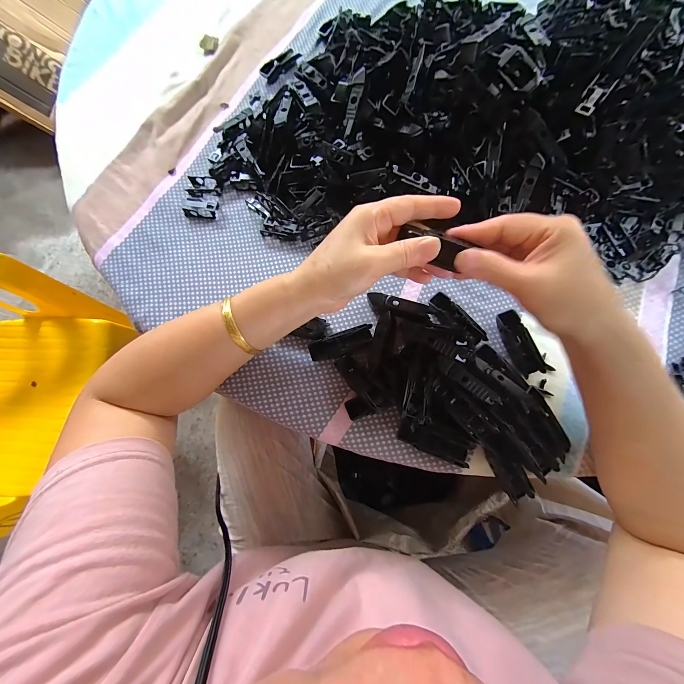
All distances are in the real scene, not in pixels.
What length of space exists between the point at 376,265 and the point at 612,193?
0.957 feet

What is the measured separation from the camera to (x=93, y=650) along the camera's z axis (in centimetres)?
13.6

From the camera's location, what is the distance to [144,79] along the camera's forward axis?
0.495 metres

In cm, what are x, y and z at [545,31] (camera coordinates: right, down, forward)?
(19.2, -29.3, 27.4)

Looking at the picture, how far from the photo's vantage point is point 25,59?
129.1cm

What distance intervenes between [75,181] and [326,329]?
15.73 inches

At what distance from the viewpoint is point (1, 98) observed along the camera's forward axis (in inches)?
55.07

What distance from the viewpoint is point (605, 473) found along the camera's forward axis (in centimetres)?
24.6

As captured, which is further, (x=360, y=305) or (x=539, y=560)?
(x=539, y=560)

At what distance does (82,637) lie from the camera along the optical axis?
13.6cm

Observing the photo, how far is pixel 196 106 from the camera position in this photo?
38.3cm

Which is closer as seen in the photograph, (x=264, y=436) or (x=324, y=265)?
(x=324, y=265)

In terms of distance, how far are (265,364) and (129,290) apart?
0.580 feet

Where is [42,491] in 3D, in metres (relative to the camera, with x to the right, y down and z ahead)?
(-0.197, 0.099, 0.191)

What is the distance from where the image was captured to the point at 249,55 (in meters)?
0.411

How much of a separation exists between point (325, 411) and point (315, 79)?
0.368 m

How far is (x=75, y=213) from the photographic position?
0.345 meters

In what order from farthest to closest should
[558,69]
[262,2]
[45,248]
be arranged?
[45,248], [262,2], [558,69]

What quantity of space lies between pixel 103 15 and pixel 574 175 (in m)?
0.718

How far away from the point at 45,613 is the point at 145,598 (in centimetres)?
4.2

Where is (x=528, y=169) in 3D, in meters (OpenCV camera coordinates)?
(0.191, -0.177, 0.297)

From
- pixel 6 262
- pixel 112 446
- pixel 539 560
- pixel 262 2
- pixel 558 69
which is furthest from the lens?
pixel 6 262

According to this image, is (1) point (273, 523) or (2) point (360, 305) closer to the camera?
(2) point (360, 305)
